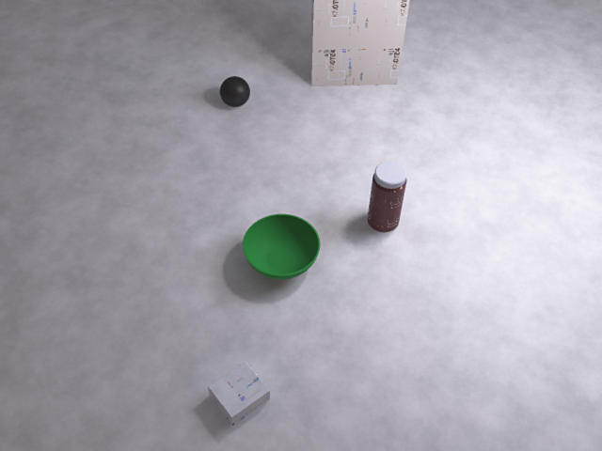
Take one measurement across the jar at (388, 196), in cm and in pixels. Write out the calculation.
Actual size ≈ 5.7 cm
Edge pixels: (371, 194), (402, 198)
Size in the image = sqrt((402 - 371)^2 + (198 - 194)^2) = 31 px
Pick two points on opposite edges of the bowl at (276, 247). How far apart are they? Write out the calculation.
Actual size ≈ 13.8 cm
Edge pixels: (243, 247), (319, 247)
Size in the image = 319 - 243 = 76 px
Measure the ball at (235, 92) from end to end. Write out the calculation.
Actual size ≈ 6.4 cm
Edge pixels: (235, 76), (235, 106)
Size in the image = 106 - 76 = 30 px
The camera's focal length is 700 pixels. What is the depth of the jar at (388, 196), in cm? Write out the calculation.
Depth = focal length * actual size / size in the image = 700 * 5.7 / 31 = 128.7 cm
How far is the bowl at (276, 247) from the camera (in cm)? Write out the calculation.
Depth = focal length * actual size / size in the image = 700 * 13.8 / 76 = 127.1 cm
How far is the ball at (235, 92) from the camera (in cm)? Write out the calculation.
Depth = focal length * actual size / size in the image = 700 * 6.4 / 30 = 149.3 cm
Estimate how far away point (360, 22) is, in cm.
147.8
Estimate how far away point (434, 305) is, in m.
1.242
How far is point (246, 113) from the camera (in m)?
1.549
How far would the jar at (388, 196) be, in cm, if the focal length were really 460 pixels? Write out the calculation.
Depth = focal length * actual size / size in the image = 460 * 5.7 / 31 = 84.6 cm
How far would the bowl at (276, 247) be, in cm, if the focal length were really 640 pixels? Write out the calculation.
Depth = focal length * actual size / size in the image = 640 * 13.8 / 76 = 116.2 cm
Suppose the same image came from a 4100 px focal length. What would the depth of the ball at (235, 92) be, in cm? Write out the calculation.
Depth = focal length * actual size / size in the image = 4100 * 6.4 / 30 = 874.7 cm
